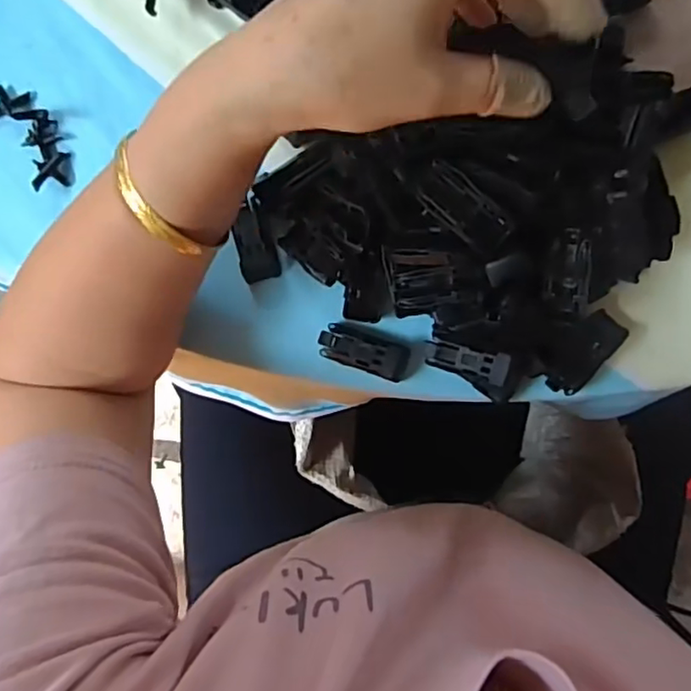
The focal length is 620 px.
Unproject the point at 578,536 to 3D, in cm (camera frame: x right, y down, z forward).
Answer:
(19.9, 16.2, 52.1)

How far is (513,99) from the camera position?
0.228m

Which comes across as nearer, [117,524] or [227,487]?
[117,524]

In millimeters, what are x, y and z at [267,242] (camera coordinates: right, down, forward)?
(-42, -55, 338)

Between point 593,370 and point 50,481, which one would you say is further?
point 593,370

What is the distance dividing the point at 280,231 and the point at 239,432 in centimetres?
38.7

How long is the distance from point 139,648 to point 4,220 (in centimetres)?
25.6

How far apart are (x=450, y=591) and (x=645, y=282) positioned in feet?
0.629

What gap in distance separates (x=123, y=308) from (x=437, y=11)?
17.2 cm

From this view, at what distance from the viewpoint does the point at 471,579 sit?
30.0 centimetres

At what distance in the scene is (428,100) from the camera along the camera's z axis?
0.213m

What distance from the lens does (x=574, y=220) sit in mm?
283

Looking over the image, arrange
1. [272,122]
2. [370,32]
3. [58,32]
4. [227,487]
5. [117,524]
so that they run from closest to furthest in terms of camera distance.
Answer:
[370,32]
[272,122]
[117,524]
[58,32]
[227,487]

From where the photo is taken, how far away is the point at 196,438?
664 mm

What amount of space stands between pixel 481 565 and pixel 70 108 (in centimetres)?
33.6

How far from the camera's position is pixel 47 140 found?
357mm

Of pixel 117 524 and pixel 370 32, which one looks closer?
pixel 370 32

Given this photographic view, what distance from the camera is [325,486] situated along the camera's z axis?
1.714ft

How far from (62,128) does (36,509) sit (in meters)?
0.224

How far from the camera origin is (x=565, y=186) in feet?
0.885

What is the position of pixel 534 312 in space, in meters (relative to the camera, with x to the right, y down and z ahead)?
(0.092, -0.016, 0.298)

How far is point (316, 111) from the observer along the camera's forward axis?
0.212m

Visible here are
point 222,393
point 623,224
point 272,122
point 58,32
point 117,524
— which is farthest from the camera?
point 222,393
